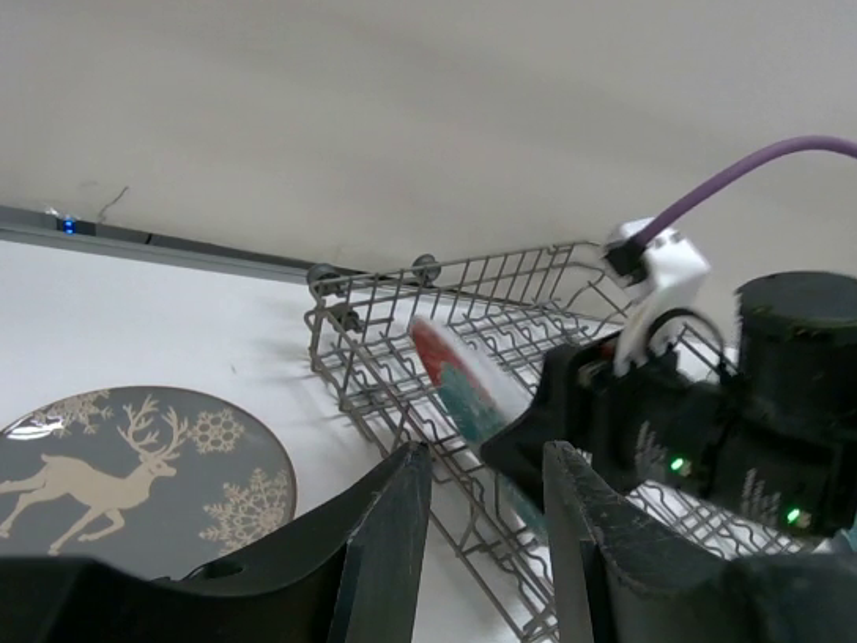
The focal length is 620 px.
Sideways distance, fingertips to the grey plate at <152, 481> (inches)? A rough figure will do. To line the gripper up with the grey plate at <152, 481>, it needs to move 10 in left.
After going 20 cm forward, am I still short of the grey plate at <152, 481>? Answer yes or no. No
